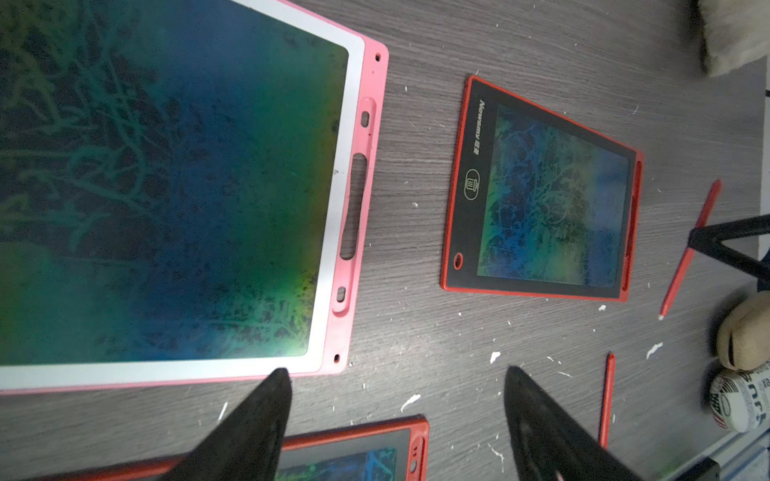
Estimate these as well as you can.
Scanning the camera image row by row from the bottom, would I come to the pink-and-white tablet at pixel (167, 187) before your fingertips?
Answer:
No.
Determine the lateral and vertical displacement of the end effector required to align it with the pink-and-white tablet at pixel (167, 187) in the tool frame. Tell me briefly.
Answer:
It's 10.4 centimetres to the left and 5.0 centimetres up.
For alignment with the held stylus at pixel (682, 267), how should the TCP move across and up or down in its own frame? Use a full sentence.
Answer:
Move the gripper 33.7 centimetres to the right and 8.3 centimetres down.
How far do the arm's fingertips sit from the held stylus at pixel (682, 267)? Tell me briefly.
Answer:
I'd put it at 39.8 centimetres.
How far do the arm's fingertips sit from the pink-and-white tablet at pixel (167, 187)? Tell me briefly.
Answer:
I'd put it at 12.9 centimetres.
